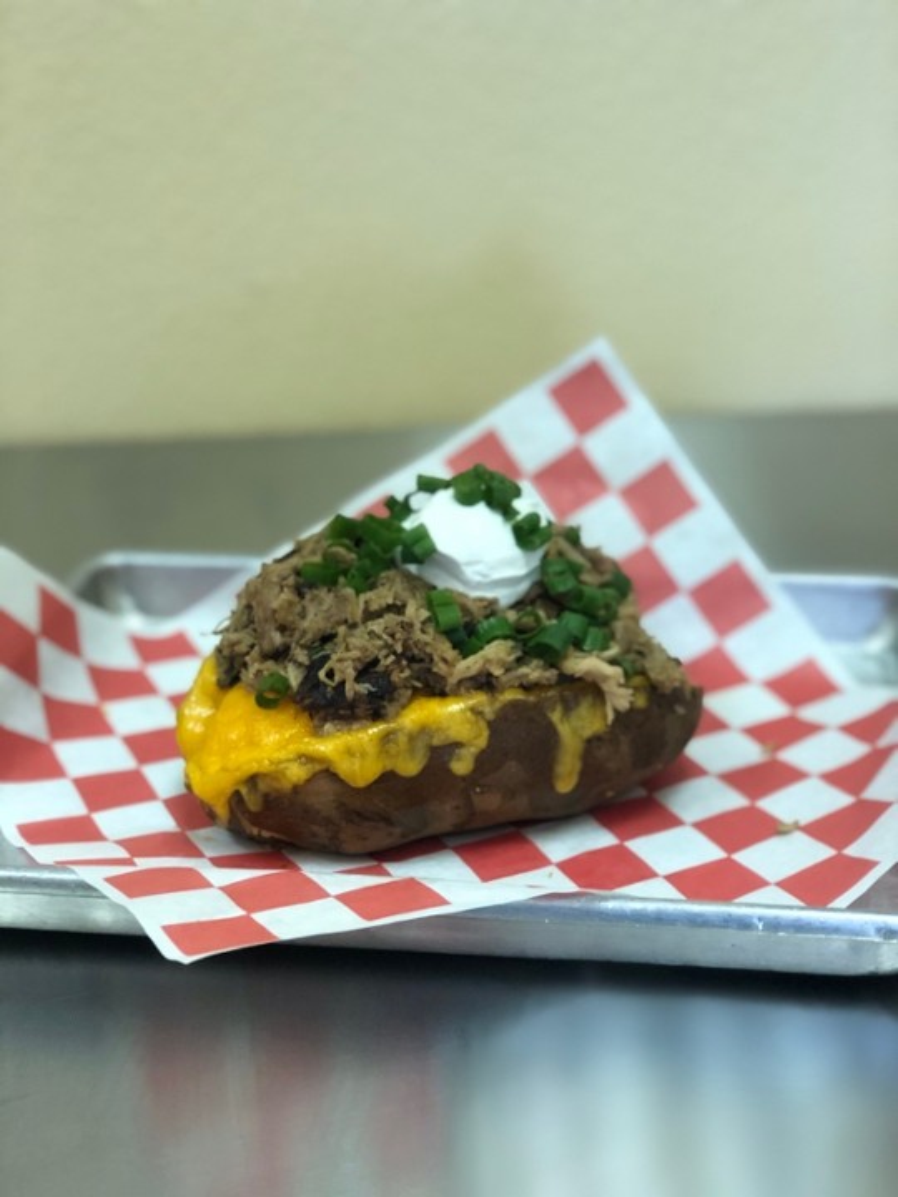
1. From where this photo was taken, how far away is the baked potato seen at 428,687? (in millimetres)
around 533 millimetres
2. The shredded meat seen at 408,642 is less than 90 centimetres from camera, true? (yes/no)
yes
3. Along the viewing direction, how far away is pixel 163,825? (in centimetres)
around 55.1 centimetres
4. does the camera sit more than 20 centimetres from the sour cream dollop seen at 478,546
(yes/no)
yes
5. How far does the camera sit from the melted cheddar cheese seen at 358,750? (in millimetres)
around 522 millimetres
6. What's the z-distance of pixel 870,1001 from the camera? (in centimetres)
around 48.3 centimetres
